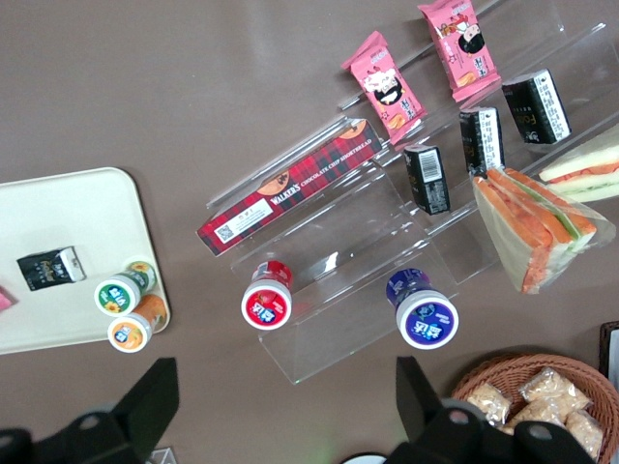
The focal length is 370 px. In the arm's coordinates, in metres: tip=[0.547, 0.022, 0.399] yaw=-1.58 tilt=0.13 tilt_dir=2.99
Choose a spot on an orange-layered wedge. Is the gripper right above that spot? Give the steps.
Orange-layered wedge: pixel (530, 227)
Going straight down, the gripper lands at: (312, 201)
Offset right in the image ≈ 0.195 m
Offset up in the image ≈ 0.010 m (as if seen from straight overhead; perspective puts the point's pixel below the landing spot)
Image right, in the arm's axes = (cos(yaw), sin(yaw)) = (cos(-1.58), sin(-1.58)) = (-0.009, -1.000)
Image up, in the arm's axes = (-sin(yaw), cos(yaw)) = (1.000, -0.009)
Move = offset right × image right + offset up × image up = 0.195 × (-0.009, -1.000) + 0.010 × (1.000, -0.009) = (0.008, -0.195) m
Goal = tip + move = (0.547, 0.022) + (0.008, -0.195) = (0.555, -0.173) m
Distance to move = √(0.008² + (-0.195)²) = 0.195 m
Lined up (within 0.02 m)? 0.195 ≥ 0.02, so no
